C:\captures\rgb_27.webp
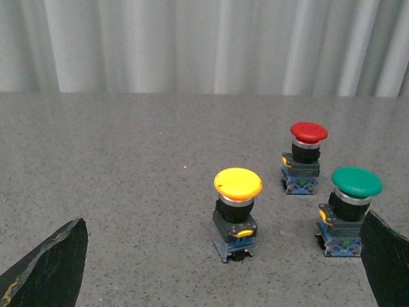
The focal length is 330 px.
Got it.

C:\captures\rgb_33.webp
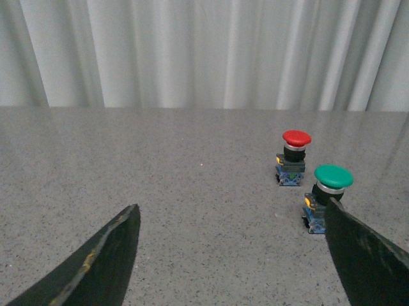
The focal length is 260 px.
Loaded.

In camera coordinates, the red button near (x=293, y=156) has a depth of 0.352 metres.
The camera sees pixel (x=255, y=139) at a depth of 0.514 metres.
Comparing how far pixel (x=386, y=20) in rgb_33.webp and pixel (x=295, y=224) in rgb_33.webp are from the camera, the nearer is pixel (x=295, y=224) in rgb_33.webp.
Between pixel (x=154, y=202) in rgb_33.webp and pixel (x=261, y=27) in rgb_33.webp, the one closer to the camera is pixel (x=154, y=202) in rgb_33.webp.
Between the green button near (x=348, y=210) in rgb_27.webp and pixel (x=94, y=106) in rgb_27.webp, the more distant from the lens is pixel (x=94, y=106) in rgb_27.webp.
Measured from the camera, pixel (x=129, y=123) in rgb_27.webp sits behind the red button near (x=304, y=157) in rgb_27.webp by 0.182 metres.
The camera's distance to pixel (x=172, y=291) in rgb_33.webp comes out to 0.229 metres.
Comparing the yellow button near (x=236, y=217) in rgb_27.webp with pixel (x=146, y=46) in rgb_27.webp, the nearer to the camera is the yellow button near (x=236, y=217) in rgb_27.webp.
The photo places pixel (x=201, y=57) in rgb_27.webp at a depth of 0.648 metres.
